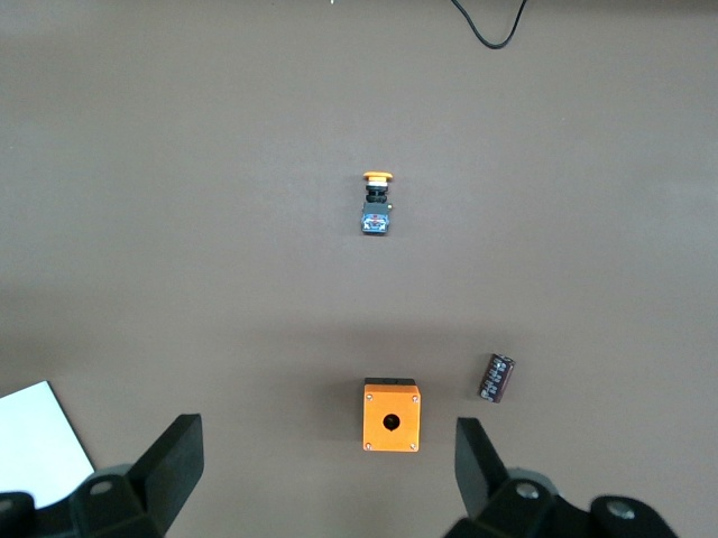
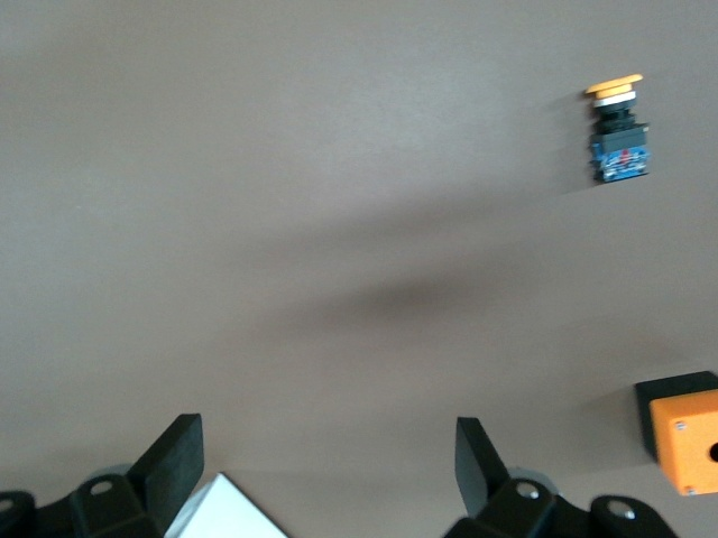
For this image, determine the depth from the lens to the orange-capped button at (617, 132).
13.7 in.
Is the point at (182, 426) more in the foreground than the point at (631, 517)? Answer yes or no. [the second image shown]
No.
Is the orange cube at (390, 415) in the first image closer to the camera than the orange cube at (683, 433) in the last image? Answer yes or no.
No.
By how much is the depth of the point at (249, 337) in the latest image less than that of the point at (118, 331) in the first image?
6.2 in.
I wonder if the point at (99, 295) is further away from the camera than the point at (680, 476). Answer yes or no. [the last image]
Yes.
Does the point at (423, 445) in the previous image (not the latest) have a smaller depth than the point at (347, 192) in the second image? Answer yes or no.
No.
